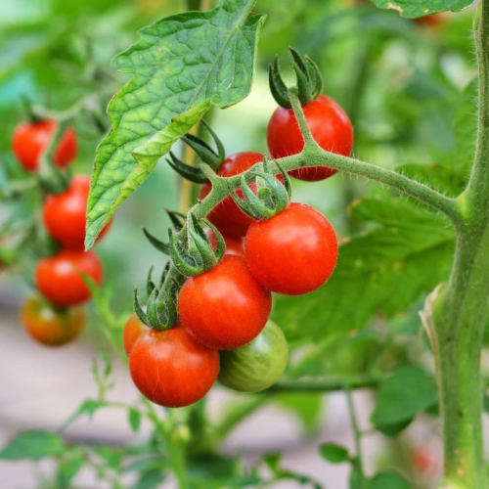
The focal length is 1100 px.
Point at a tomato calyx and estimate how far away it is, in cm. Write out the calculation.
Position in the image: (196, 248)
Opposite edges: (187, 276), (205, 220)
Size in pixels = √((205 − 187)² + (276 − 220)²) = 59 px
Physical size ≈ 1.8 cm
Depth = focal length × physical size ÷ size in pixels = 1100 × 1.8 ÷ 59 = 33.6 cm
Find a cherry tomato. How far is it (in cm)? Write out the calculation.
Position in the image: (224, 305)
Opposite edges: (186, 328), (259, 285)
Size in pixels = √((259 − 186)² + (328 − 285)²) = 85 px
Physical size ≈ 2.7 cm
Depth = focal length × physical size ÷ size in pixels = 1100 × 2.7 ÷ 85 = 34.9 cm
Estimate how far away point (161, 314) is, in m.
0.358
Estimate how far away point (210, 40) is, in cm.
35.3
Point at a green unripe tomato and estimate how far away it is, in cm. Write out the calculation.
Position in the image: (255, 362)
Opposite edges: (225, 385), (285, 338)
Size in pixels = √((285 − 225)² + (385 − 338)²) = 76 px
Physical size ≈ 2.6 cm
Depth = focal length × physical size ÷ size in pixels = 1100 × 2.6 ÷ 76 = 37.6 cm
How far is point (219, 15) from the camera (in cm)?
35.7
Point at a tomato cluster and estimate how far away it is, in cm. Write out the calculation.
Position in the image: (241, 271)
Opposite edges: (170, 406), (329, 98)
Size in pixels = √((329 − 170)² + (406 − 98)²) = 347 px
Physical size ≈ 11.0 cm
Depth = focal length × physical size ÷ size in pixels = 1100 × 11.0 ÷ 347 = 34.9 cm
